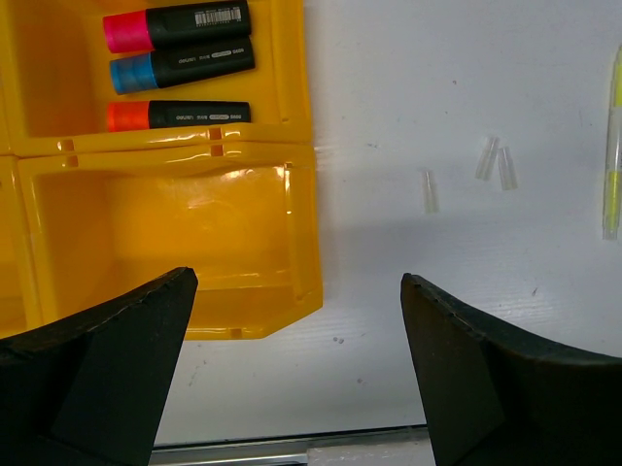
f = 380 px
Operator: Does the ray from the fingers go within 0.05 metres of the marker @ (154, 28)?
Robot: No.
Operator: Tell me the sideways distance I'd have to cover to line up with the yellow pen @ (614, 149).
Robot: Right by 23.8 centimetres.
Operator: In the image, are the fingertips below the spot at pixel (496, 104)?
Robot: Yes.
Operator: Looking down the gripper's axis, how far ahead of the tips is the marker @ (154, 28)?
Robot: ~20.1 centimetres.
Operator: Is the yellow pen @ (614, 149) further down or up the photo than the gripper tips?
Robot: Up.
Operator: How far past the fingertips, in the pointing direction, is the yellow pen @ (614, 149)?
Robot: ~15.5 centimetres.
